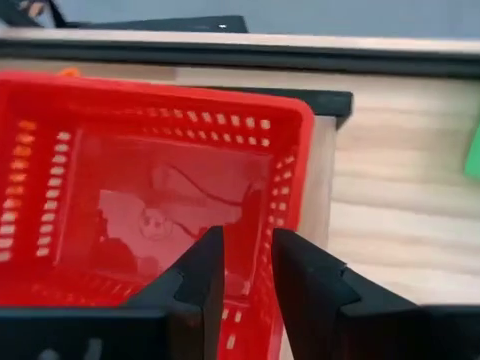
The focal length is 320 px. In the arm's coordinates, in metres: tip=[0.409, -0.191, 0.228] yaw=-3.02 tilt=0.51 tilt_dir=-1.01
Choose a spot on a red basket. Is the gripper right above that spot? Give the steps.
Red basket: at (133, 190)
Going straight down, the gripper lands at: (282, 221)
Gap right in the image ≈ -0.084 m
Gap up in the image ≈ 0.022 m
Image right, in the arm's axes = (cos(yaw), sin(yaw)) = (cos(-3.02), sin(-3.02)) = (-0.993, -0.121)
Image up, in the arm's axes = (-sin(yaw), cos(yaw)) = (0.121, -0.993)
Move = gap right × image right + gap up × image up = -0.084 × (-0.993, -0.121) + 0.022 × (0.121, -0.993) = (0.086, -0.012) m
New position = tip + move = (0.409, -0.191) + (0.086, -0.012) = (0.495, -0.203) m
Distance to move = √(0.086² + (-0.012)²) = 0.087 m
Lined up (within 0.02 m)? 0.087 ≥ 0.02, so no
